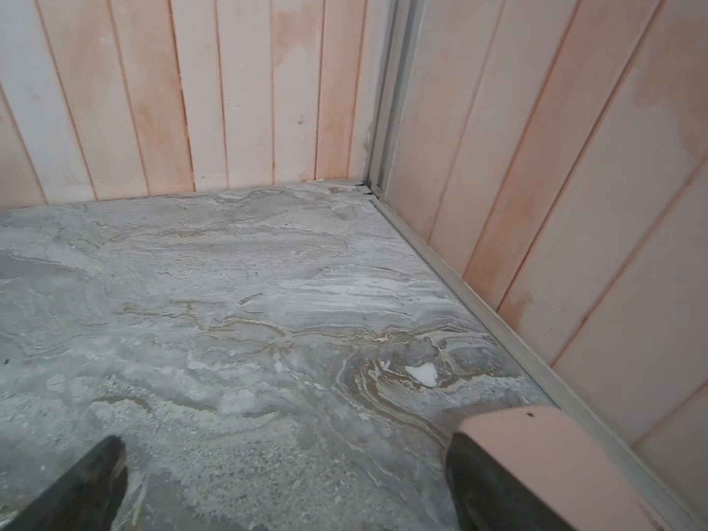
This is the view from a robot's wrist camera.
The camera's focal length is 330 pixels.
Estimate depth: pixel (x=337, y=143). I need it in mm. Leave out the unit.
510
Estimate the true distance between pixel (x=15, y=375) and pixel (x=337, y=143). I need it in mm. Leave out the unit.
456
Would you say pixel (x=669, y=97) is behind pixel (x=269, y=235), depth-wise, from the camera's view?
No
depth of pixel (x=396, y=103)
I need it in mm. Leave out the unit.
477
